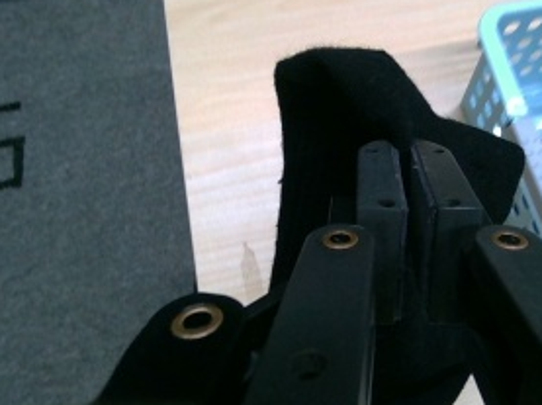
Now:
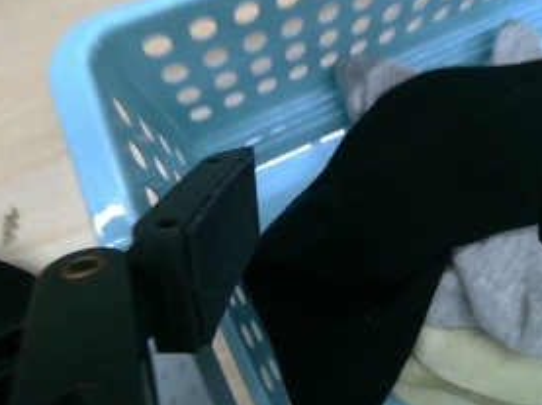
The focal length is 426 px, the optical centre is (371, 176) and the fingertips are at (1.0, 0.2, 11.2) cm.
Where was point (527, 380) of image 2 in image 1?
out of view
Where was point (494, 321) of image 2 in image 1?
out of view
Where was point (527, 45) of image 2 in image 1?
out of view
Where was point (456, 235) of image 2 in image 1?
out of view
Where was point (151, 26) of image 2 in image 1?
[519, 16]
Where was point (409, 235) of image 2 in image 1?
out of view
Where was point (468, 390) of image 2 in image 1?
out of view
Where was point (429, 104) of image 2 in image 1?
out of view
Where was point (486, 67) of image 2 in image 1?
out of view
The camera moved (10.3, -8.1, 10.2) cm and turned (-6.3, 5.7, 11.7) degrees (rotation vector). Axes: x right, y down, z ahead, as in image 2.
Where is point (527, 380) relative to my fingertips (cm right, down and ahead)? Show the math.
Same point in image 1: out of view, so can't triangulate
Depth by eye ≈ 16.8 cm
Right of the camera = (x - centre x) * depth / focal length = (527 - 371) * 16.8 / 426 = 6.2 cm
Down from the camera = (y - centre y) * depth / focal length = (380 - 176) * 16.8 / 426 = 8.0 cm
From the fingertips = (right, down, depth) - fingertips = (6.2, 8.0, 16.8) - (1.0, 0.2, 11.2) = (5.2, 7.8, 5.6) cm
Between the fingers? no
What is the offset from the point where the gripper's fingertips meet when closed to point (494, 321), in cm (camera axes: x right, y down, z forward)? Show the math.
Same point in image 1: out of view, so can't triangulate
Depth by eye ≈ 16.2 cm
Right of the camera = (x - centre x) * depth / focal length = (494 - 371) * 16.2 / 426 = 4.7 cm
Down from the camera = (y - centre y) * depth / focal length = (321 - 176) * 16.2 / 426 = 5.5 cm
From the fingertips = (right, down, depth) - fingertips = (4.7, 5.5, 16.2) - (1.0, 0.2, 11.2) = (3.7, 5.3, 5.0) cm
Between the fingers? no
